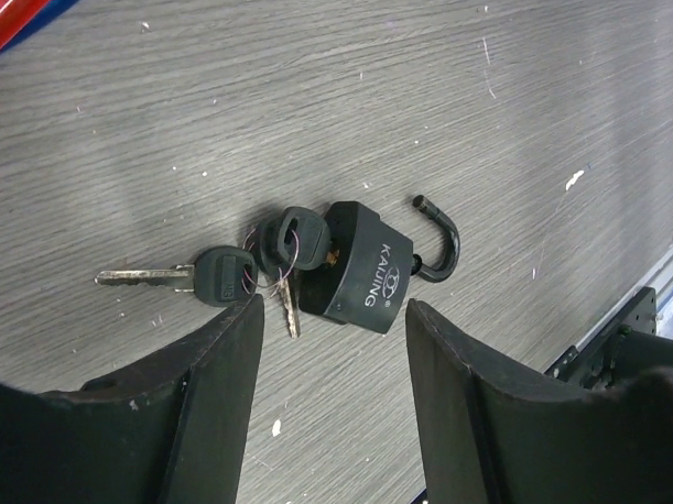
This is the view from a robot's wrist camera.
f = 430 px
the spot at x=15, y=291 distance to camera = 147 mm
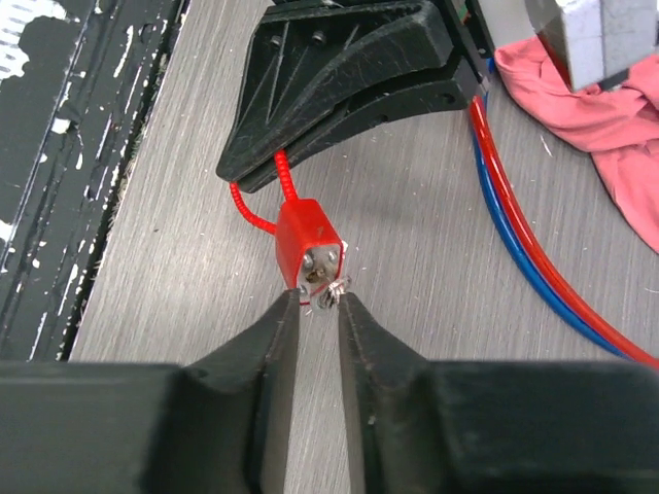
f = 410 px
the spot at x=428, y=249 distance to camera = 378 mm
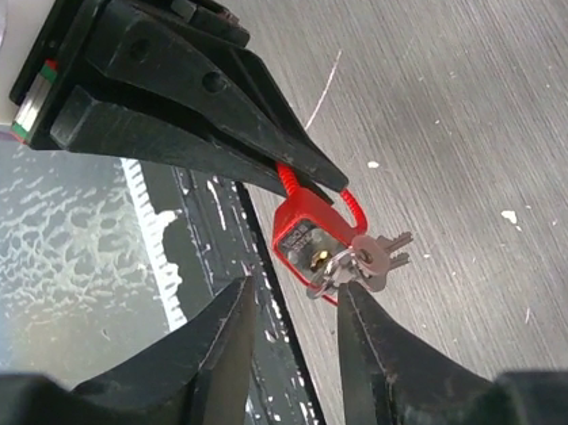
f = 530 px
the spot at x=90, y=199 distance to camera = 591 mm
